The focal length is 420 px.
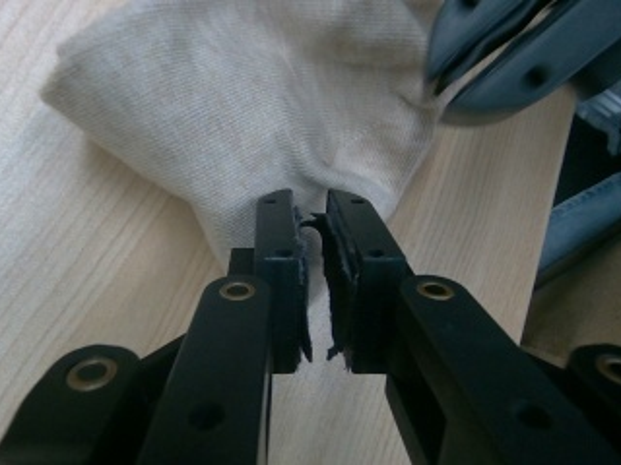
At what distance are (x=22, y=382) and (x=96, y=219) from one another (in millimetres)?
44

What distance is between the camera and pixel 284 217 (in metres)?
0.093

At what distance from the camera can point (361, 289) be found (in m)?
0.078

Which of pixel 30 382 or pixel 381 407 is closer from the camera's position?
pixel 30 382

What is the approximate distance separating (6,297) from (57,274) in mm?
13

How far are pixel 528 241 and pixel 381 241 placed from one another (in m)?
0.108

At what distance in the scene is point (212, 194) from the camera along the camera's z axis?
101 mm

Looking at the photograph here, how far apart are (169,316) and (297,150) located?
0.058m

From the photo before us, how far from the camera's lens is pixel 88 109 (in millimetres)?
88

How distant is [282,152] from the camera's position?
0.360 feet

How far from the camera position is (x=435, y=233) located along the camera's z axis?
0.151 meters

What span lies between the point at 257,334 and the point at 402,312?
2.5cm

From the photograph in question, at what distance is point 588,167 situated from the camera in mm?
285

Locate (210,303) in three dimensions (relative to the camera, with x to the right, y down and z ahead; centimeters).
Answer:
(-1.6, 1.2, 6.8)

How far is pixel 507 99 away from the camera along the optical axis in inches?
2.58

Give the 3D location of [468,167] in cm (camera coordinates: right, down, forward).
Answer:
(5.9, -2.4, 16.3)

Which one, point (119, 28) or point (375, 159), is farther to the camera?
point (375, 159)

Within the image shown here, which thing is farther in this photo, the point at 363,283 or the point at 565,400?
the point at 363,283

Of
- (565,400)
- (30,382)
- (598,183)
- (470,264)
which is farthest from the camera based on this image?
(598,183)

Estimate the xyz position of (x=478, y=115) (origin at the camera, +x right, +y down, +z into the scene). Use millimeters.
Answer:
(26, -18, 67)

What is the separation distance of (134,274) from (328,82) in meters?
0.082

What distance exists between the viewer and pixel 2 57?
4.33 inches

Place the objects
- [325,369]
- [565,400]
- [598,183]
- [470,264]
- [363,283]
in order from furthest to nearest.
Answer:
[598,183] > [470,264] > [325,369] > [363,283] > [565,400]
